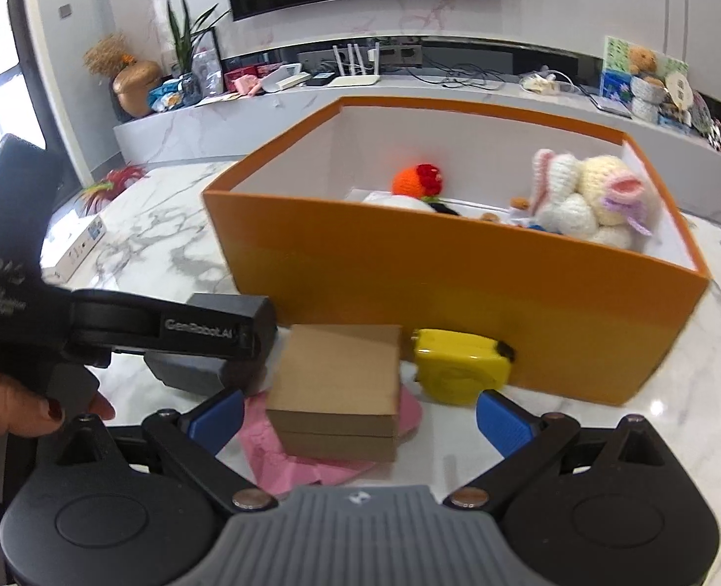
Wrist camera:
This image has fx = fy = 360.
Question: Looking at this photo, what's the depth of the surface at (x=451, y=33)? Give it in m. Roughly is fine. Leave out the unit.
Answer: 1.21

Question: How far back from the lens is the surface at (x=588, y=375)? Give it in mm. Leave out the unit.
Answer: 188

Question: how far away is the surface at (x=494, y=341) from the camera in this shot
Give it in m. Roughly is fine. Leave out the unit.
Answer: 0.19

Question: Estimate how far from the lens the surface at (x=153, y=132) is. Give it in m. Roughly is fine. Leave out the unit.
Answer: 1.77

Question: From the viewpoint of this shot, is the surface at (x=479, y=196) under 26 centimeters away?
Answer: no

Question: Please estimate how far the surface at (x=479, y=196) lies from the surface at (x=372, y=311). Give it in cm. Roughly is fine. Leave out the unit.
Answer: 22

